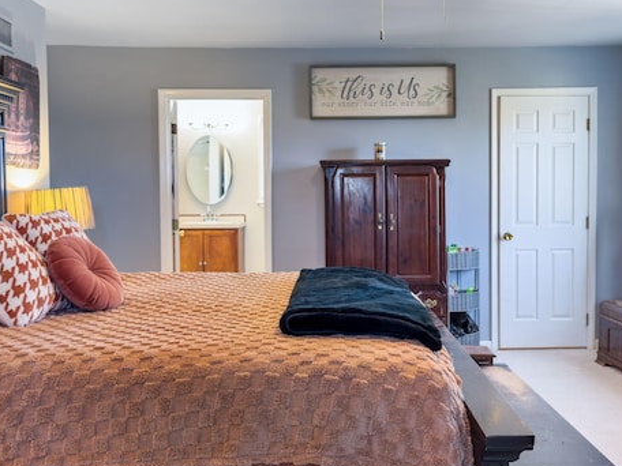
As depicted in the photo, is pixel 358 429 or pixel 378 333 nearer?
pixel 358 429

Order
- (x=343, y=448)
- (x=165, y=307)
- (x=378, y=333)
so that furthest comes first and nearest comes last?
(x=165, y=307), (x=378, y=333), (x=343, y=448)

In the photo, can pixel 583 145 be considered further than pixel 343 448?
Yes

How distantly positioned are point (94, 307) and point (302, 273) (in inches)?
38.9

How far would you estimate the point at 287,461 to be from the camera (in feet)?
4.36

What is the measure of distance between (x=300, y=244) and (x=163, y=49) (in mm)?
1923

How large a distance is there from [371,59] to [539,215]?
1.90 meters

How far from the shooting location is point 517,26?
12.5 ft

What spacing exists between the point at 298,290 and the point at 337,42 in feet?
8.98

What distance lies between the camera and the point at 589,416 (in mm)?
3124

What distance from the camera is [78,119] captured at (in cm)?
430

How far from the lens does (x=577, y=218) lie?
175 inches

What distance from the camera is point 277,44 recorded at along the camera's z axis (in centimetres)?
420

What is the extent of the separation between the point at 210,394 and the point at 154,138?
132 inches

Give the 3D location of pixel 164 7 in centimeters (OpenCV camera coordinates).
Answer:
(-92, -142, 335)

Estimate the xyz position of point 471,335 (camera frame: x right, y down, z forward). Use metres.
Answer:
(1.27, 0.81, 4.26)

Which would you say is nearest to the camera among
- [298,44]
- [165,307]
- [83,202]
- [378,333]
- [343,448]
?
[343,448]

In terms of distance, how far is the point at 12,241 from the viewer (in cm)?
188

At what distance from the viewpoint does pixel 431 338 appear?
1556 mm

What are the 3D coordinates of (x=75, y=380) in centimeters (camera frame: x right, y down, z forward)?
(-59, 37, 135)

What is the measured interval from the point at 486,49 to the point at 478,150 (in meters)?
0.83

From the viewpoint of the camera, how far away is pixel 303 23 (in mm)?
3700

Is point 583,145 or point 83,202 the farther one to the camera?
point 583,145
